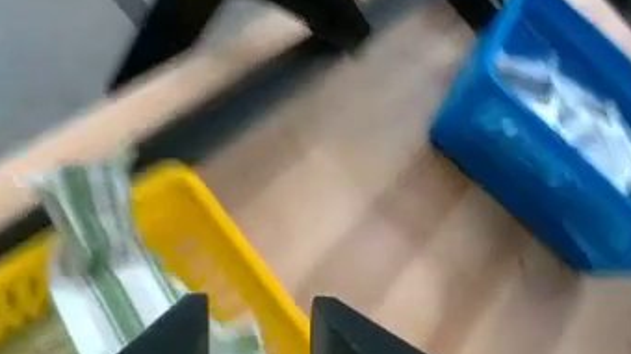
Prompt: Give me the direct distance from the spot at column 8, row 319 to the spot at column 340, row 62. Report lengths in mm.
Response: about 231 mm

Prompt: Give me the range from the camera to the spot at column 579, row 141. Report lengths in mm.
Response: about 344 mm

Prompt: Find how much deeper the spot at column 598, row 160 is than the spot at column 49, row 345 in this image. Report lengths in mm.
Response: about 190 mm

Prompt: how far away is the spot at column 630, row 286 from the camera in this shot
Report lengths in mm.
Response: about 387 mm

